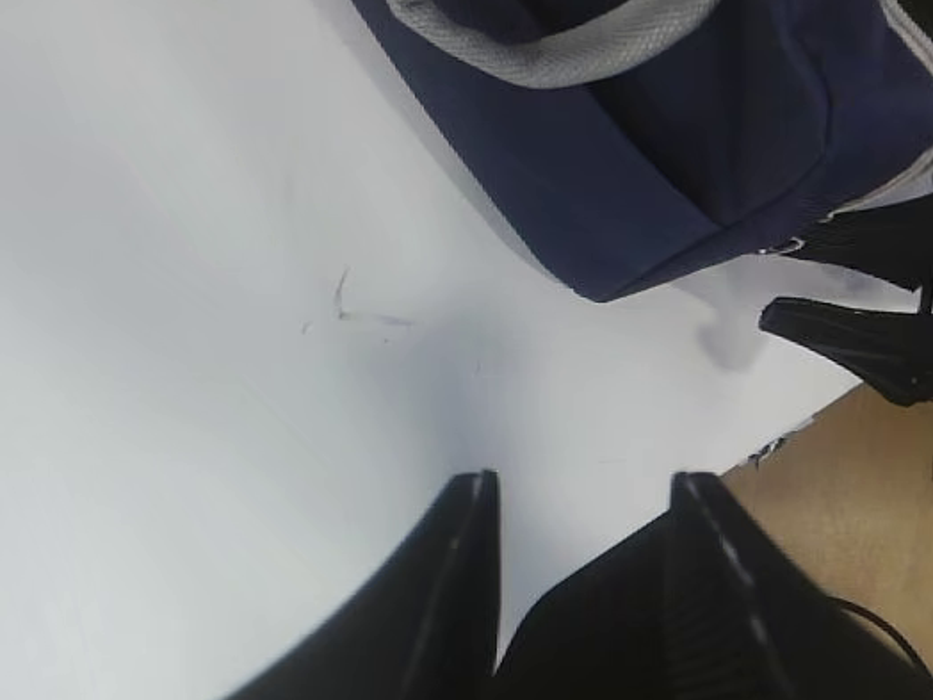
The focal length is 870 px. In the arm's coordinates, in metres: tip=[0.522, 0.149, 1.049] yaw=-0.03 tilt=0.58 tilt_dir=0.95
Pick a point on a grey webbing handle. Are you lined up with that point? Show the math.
Grey webbing handle: pixel (650, 22)
Where the gripper would land: (364, 451)
Gap right in the picture ≈ 0.048 m
Gap up in the picture ≈ 0.120 m
Picture right, in the arm's axes = (cos(yaw), sin(yaw)) = (cos(-0.03), sin(-0.03)) = (1.000, -0.030)
Picture up, in the arm's axes = (-sin(yaw), cos(yaw)) = (0.030, 1.000)
Move = gap right × picture right + gap up × picture up = 0.048 × (1.000, -0.030) + 0.120 × (0.030, 1.000) = (0.052, 0.119) m
New position = tip + move = (0.522, 0.149) + (0.052, 0.119) = (0.574, 0.268) m
Distance to move = √(0.052² + 0.119²) = 0.130 m
Lined up (within 0.02 m)? 0.130 ≥ 0.02, so no
